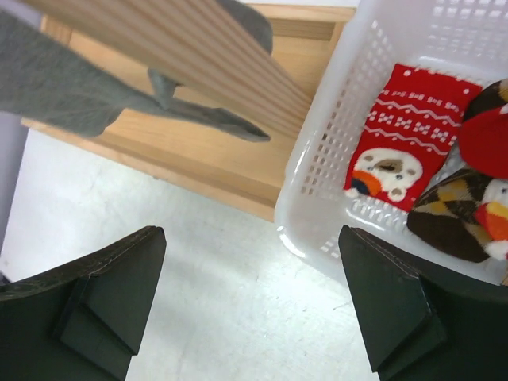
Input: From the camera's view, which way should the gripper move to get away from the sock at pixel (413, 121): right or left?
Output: Left
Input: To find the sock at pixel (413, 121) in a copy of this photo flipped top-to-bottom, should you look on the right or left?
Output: Right
